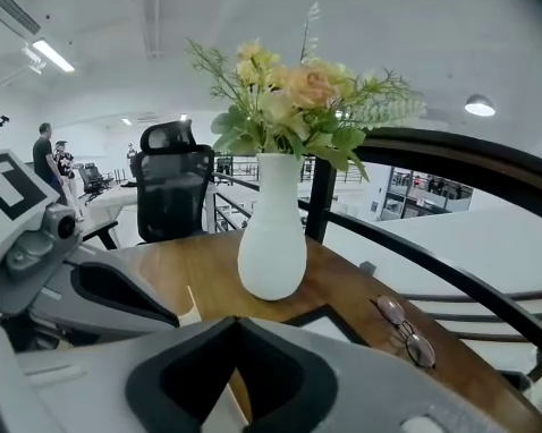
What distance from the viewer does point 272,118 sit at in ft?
0.48

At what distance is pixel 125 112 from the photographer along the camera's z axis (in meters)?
2.93

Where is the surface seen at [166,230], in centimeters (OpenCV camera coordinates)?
(-56.3, 6.8, 80.6)

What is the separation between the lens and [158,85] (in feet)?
9.73

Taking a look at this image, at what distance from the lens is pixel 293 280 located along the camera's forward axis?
22.1 centimetres

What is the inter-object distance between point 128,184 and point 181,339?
149.7cm

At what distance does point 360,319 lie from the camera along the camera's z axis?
0.704 ft

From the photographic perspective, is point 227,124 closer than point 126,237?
Yes

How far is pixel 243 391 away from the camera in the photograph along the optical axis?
11.4 cm

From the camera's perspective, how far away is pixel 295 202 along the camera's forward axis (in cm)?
21.1

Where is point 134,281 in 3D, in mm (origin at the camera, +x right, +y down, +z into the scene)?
(-111, 53, 106)

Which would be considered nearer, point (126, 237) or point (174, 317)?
point (174, 317)

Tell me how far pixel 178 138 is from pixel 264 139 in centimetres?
81.1

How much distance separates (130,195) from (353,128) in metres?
1.12

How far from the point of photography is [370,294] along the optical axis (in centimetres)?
26.6

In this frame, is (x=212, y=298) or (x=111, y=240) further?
(x=111, y=240)

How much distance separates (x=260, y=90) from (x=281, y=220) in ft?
0.46
